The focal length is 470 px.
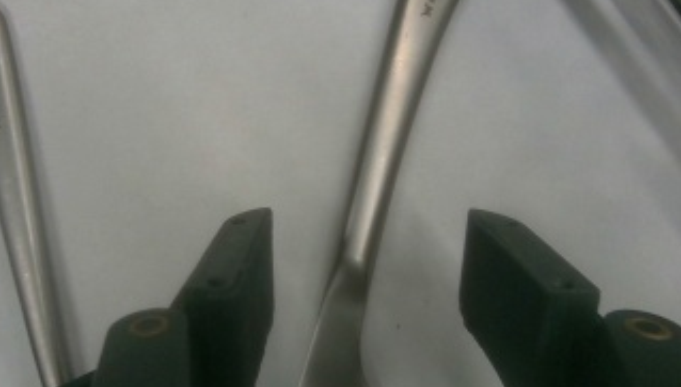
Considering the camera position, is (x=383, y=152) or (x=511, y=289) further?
(x=383, y=152)

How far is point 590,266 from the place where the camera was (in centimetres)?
12.6

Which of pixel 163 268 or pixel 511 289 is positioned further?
pixel 163 268

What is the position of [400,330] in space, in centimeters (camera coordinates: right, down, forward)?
(1.6, 3.7, 12.3)

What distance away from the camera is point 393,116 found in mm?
128

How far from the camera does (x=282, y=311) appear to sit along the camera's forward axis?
4.83 inches

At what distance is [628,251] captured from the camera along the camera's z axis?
12.6cm

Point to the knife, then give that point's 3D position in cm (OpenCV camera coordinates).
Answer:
(376, 182), at (1.0, -0.3, 12.6)

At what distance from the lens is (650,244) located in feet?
0.41

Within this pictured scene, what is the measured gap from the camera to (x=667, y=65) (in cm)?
13.1

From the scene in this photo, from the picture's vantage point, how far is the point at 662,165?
128mm

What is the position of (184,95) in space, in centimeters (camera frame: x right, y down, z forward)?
(-4.3, -2.7, 12.7)

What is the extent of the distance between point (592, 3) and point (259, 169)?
10.3 cm

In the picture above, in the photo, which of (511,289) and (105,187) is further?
(105,187)

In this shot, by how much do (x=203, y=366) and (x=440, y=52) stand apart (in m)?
0.10

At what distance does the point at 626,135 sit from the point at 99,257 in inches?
5.79

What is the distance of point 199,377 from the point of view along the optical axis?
0.213ft

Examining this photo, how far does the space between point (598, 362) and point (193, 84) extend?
0.369 ft
